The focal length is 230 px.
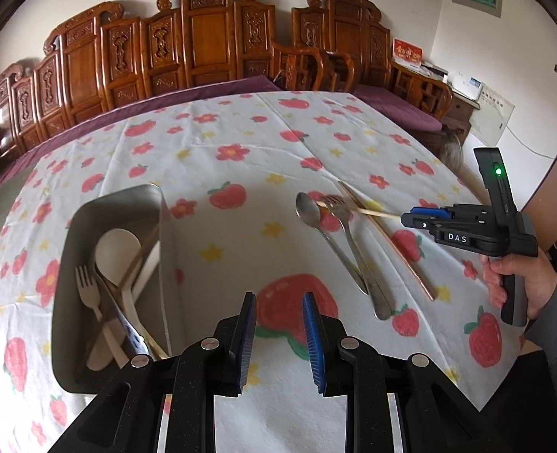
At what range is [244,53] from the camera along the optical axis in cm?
96.8

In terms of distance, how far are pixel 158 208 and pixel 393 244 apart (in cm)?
28.4

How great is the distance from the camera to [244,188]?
31.0 cm

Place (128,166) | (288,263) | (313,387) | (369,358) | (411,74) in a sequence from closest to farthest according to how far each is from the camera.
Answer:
(369,358), (313,387), (288,263), (128,166), (411,74)

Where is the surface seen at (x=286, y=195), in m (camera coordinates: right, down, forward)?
(0.011, -0.041, 0.306)

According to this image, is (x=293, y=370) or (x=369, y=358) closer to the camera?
(x=369, y=358)

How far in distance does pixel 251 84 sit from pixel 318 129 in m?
0.738

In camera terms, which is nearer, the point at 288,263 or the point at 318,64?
the point at 288,263

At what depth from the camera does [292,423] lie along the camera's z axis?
0.137 meters

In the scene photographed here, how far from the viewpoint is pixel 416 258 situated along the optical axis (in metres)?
0.252

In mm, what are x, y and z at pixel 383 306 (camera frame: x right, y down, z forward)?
(106, 79, 208)

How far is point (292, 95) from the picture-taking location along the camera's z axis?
1.940ft

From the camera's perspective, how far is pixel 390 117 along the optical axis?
2.753 ft

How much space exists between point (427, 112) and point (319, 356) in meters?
1.471

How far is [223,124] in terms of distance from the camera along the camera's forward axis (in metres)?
0.438

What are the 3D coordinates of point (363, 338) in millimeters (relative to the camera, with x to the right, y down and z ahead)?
(79, 102, 189)

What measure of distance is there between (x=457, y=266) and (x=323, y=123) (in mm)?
383

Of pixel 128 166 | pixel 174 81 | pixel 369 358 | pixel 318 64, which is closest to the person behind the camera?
pixel 369 358

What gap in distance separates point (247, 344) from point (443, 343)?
0.224 m

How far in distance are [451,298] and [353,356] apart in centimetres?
23.9

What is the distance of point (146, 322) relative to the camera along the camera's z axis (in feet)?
0.598

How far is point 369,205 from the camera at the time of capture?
0.305 meters

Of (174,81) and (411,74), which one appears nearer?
(174,81)
